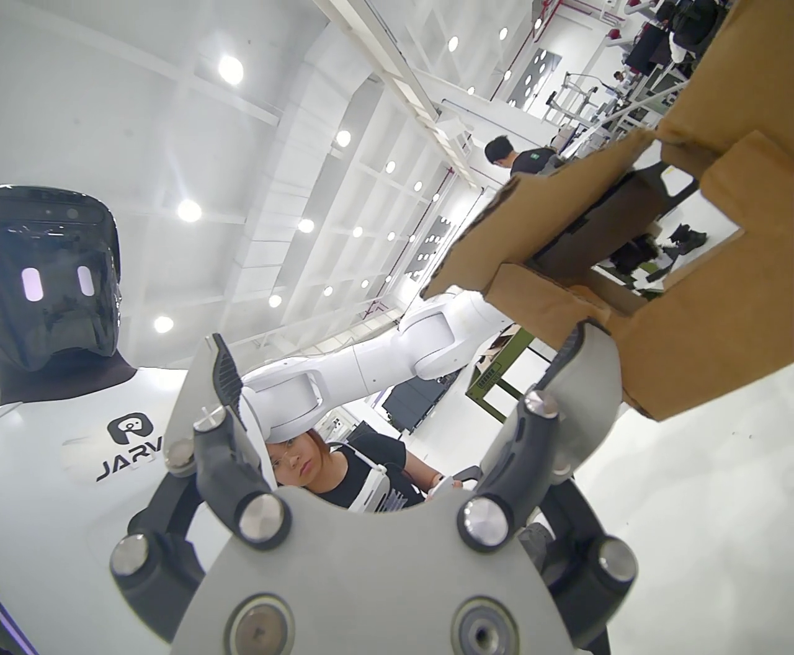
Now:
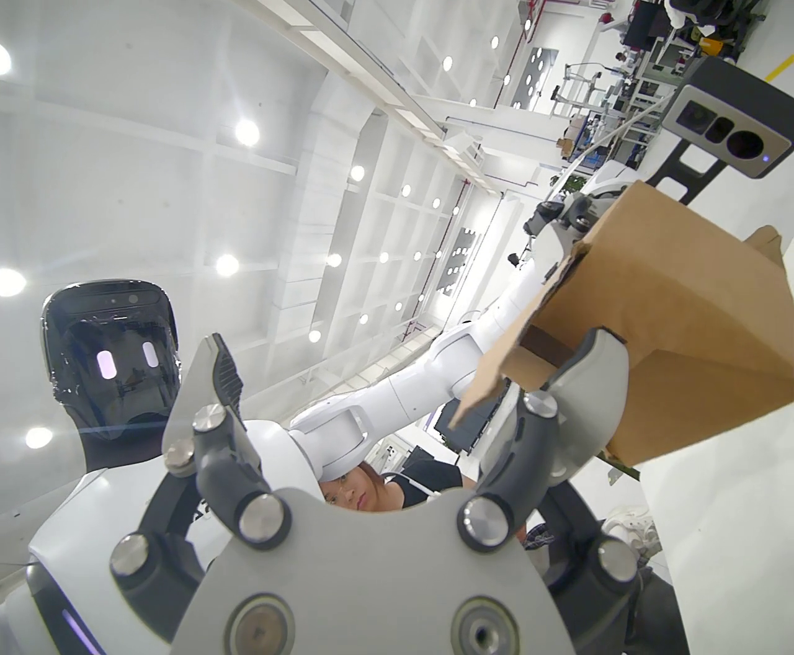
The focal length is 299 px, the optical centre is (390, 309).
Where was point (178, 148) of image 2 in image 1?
[150, 72]
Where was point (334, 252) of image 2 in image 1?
[307, 217]
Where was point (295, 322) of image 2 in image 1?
[256, 283]
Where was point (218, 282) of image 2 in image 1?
[177, 228]
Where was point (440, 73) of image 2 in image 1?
[444, 52]
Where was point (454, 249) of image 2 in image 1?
[428, 236]
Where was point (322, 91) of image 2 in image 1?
[319, 42]
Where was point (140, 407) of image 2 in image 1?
[68, 339]
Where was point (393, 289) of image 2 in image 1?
[362, 266]
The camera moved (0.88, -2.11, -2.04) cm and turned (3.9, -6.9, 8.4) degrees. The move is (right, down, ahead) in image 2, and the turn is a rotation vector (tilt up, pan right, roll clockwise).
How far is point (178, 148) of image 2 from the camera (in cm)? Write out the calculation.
In image 1: (150, 72)
Lens distortion: too large to triangulate
Depth by eye ~ 299.1 cm
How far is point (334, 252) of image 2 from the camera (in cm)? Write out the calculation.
In image 1: (307, 217)
Lens distortion: small
Without the rotation = (307, 217) rotated by (-3.9, 6.9, -8.4) degrees = (335, 251)
Parallax in x = 335 - 334 = 1 px, too small to triangulate
Depth by eye ~ 505.4 cm
